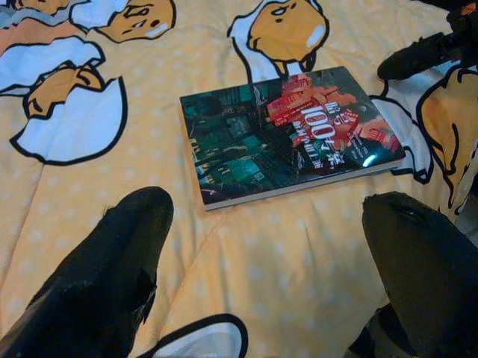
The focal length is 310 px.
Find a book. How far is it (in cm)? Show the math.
Pixel: (274, 137)
Edge pixels: (193, 154), (380, 113)
Size in the image = sqrt((380 - 193)^2 + (154 - 113)^2) = 191 px
Real size ≈ 20.0 cm
Distance = focal length * real size / size in the image = 310 * 20.0 / 191 = 32.5 cm
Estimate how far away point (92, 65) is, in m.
0.388
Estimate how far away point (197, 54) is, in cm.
39.0
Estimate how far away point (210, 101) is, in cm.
33.8
